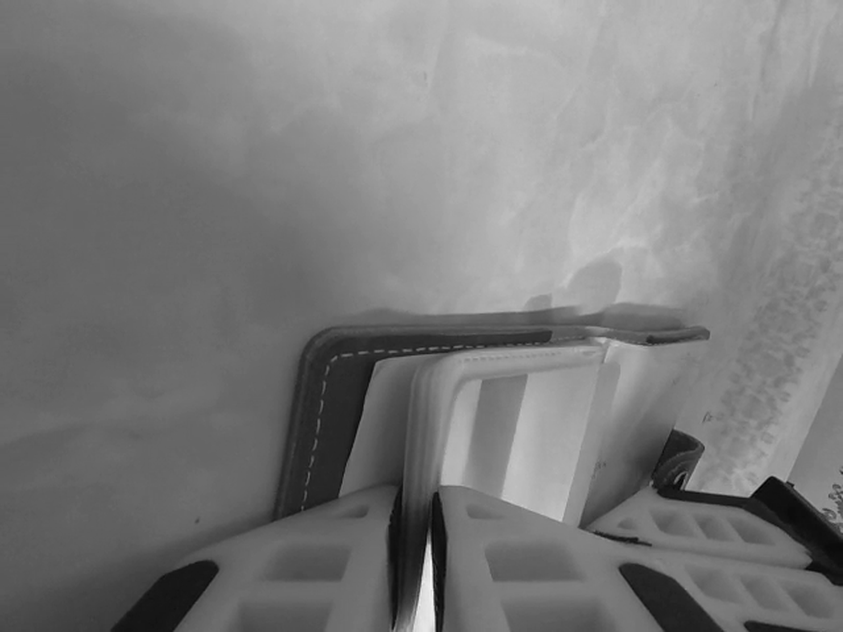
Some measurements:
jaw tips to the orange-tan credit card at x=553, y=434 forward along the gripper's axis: 24 millimeters
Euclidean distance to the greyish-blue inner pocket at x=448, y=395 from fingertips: 24 millimeters
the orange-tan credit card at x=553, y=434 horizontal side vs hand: right
